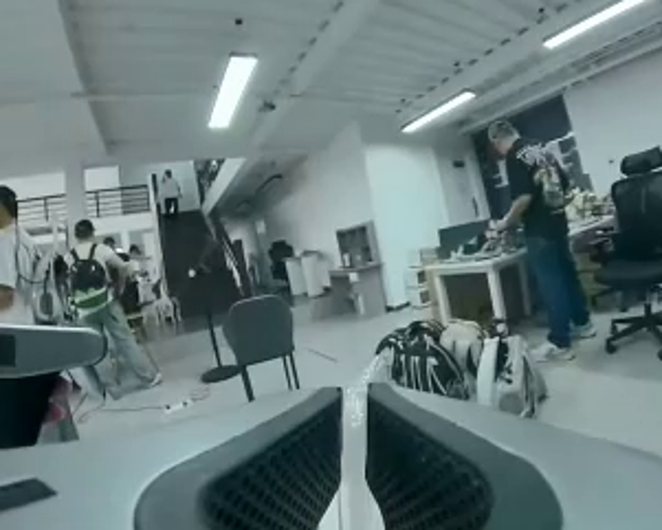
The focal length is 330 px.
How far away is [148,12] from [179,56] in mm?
591

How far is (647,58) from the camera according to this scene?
261.1cm

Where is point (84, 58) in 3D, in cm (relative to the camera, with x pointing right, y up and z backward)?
(-202.9, 159.6, -205.1)

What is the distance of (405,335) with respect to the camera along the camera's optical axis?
2.09 meters

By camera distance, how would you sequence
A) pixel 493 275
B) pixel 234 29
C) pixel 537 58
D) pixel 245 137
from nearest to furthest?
pixel 493 275
pixel 234 29
pixel 537 58
pixel 245 137

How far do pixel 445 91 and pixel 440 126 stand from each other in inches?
46.82

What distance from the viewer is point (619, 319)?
1876 millimetres

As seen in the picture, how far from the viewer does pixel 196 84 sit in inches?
114.68

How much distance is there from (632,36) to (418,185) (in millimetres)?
3510

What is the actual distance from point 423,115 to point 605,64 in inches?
98.94

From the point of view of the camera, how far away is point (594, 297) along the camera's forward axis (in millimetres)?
2619

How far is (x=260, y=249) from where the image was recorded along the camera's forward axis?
209.75 inches

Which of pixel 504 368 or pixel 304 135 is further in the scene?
pixel 304 135

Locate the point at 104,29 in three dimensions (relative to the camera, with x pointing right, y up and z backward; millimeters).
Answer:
(-1697, 1655, -1826)

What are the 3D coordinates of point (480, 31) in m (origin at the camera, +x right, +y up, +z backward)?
(1.506, 2.345, -2.682)

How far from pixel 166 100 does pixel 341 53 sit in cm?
188.4

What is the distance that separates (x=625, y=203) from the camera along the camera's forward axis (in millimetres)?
1802

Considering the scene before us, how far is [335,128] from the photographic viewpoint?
476.4 centimetres

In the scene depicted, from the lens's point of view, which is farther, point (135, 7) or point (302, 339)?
point (302, 339)

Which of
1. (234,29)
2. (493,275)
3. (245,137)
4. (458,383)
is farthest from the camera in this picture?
(245,137)

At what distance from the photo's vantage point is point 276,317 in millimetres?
2090

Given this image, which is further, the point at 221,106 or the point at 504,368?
the point at 221,106

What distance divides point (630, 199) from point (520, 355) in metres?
1.50
